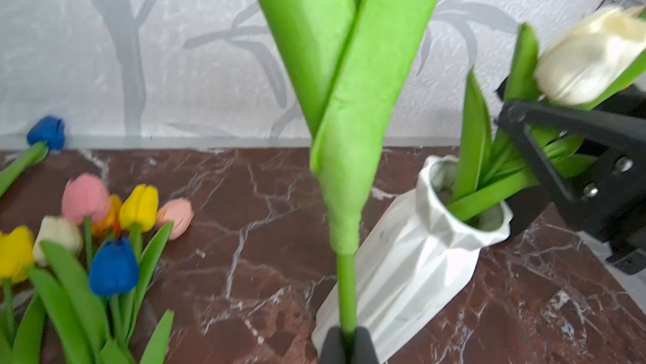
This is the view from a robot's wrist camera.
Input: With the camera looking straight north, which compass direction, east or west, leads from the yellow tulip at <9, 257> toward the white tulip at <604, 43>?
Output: east
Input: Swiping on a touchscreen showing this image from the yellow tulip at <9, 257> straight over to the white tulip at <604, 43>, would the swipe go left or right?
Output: right
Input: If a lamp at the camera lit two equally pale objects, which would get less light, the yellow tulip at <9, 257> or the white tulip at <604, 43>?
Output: the yellow tulip
